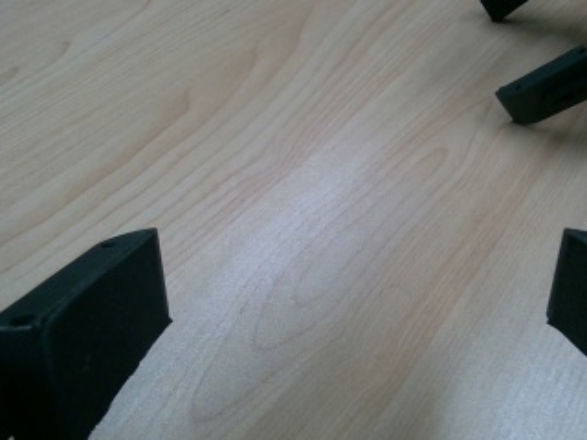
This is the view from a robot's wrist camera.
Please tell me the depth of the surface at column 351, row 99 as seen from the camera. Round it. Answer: 21 cm
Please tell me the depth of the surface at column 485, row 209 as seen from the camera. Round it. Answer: 17 cm
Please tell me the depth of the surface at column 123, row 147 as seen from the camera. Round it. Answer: 20 cm
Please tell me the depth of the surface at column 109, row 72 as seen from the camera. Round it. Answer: 24 cm
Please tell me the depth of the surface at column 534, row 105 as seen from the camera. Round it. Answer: 18 cm
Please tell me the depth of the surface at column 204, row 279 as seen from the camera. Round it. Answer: 16 cm
